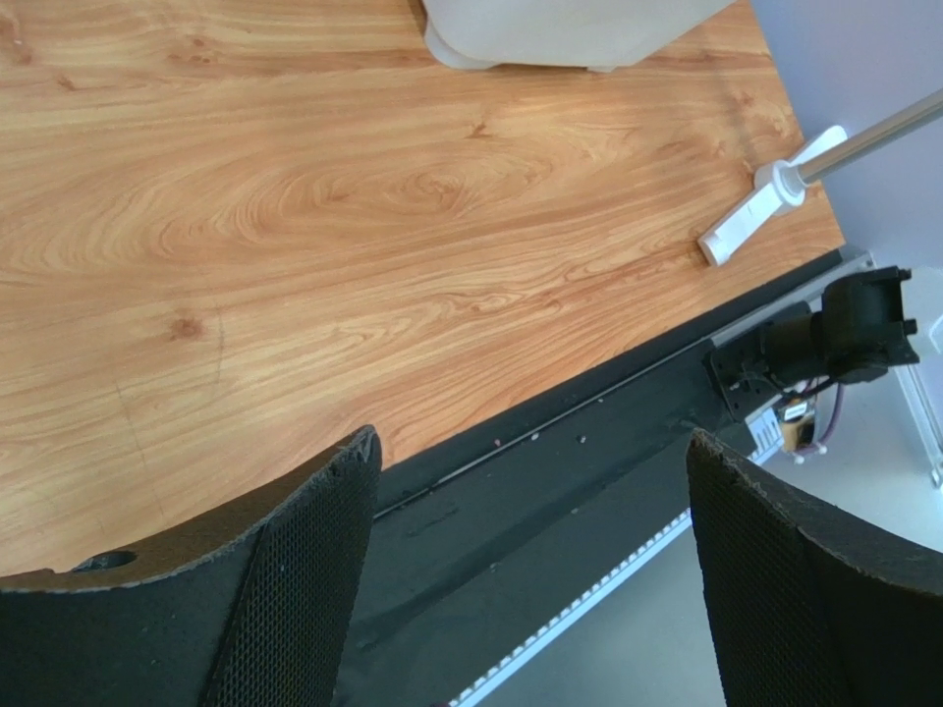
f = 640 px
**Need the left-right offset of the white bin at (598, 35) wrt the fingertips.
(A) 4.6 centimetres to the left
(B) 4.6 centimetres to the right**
(B)

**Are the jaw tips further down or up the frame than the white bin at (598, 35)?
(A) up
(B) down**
(B)

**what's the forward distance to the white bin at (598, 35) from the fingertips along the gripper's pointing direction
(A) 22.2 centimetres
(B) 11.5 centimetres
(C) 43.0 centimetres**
(C)

